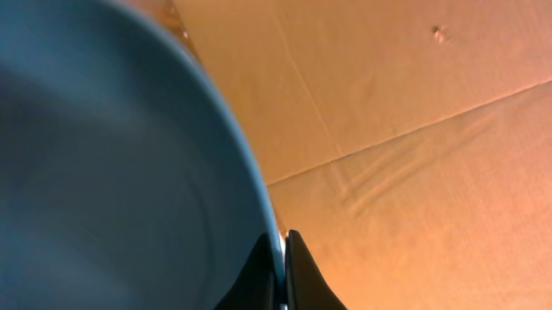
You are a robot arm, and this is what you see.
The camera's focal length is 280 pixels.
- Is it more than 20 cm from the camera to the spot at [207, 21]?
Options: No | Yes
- Yes
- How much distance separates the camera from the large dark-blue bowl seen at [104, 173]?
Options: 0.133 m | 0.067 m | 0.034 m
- 0.133 m
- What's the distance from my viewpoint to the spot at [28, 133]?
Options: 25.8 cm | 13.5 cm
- 13.5 cm
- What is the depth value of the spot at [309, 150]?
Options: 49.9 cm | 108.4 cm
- 49.9 cm
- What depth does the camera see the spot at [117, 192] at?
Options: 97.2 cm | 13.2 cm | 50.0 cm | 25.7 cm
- 13.2 cm
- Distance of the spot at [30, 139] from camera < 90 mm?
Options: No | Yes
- No
